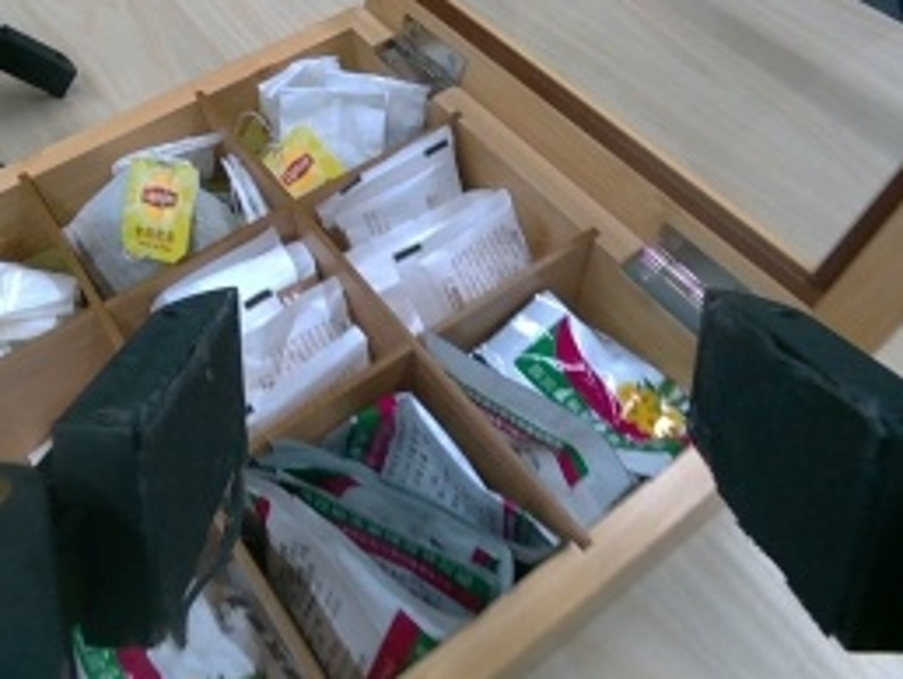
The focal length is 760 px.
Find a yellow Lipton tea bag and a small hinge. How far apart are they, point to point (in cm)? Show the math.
Yellow Lipton tea bag: at (162, 187), depth: about 24.2 cm
Small hinge: at (414, 50), depth: about 29.7 cm
Difference in the image plane: about 10.1 cm
Depth difference = 29.7 - 24.2 = 5.5 cm
Distance = sqrt(difference in the image plane^2 + depth difference^2) = sqrt(10.1^2 + 5.5^2) = 11.5 cm
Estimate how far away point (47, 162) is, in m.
0.270
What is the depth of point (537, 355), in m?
0.232
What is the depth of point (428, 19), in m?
0.291
